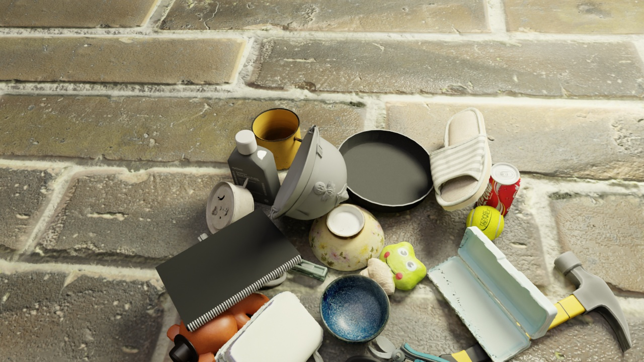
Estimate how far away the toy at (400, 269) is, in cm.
81.6
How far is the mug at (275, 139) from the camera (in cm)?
98.8
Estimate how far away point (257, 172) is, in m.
0.87
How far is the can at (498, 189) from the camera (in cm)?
86.8
